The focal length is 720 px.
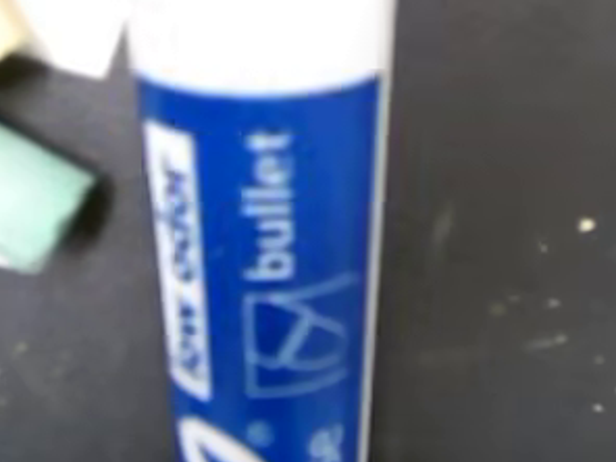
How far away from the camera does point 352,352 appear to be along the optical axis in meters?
0.058

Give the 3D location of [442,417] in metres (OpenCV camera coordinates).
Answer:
(0.014, 0.020, 0.080)

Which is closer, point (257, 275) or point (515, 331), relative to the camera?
point (257, 275)

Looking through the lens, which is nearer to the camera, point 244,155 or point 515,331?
point 244,155

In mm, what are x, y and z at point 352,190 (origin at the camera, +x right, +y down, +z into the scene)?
(3, -3, 50)

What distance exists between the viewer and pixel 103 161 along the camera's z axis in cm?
6.5

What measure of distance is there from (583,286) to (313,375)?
31mm

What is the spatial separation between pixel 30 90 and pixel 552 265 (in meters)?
0.051

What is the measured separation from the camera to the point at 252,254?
1.96 inches

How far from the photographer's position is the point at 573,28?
0.060m

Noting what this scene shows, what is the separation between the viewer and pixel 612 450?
0.269ft

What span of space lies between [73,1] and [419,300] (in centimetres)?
4.2

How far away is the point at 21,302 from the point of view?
0.073m

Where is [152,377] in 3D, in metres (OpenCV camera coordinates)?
(-0.016, 0.015, 0.077)

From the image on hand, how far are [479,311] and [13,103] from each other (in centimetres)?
4.8

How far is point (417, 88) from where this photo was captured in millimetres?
62

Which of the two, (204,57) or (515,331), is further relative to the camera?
(515,331)

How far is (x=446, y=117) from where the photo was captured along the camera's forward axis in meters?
0.063

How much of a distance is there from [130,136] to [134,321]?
0.020 metres

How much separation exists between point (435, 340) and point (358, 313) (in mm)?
21

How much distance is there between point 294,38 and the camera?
0.043 meters
